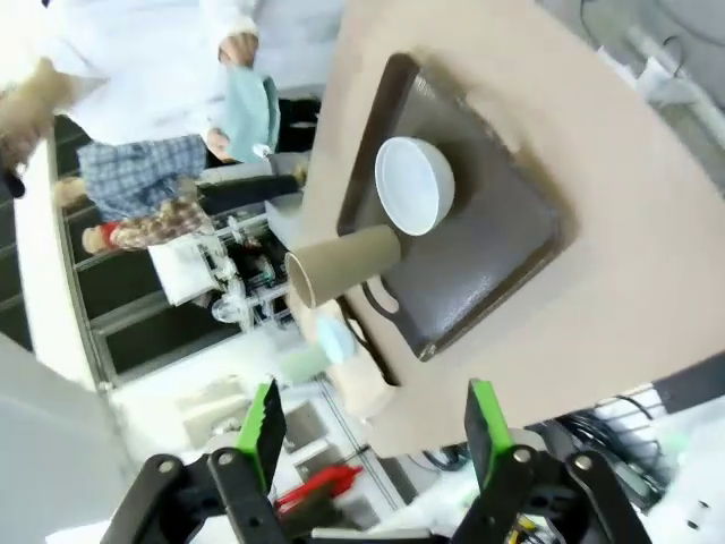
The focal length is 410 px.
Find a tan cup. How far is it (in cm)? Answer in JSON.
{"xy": [340, 263], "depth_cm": 56.0}
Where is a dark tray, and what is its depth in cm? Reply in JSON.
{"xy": [497, 256], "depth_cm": 45.5}
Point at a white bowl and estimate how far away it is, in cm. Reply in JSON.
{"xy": [412, 185], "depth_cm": 50.0}
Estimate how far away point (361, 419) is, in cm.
115.2
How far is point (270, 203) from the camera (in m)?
2.954
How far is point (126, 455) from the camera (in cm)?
375.7
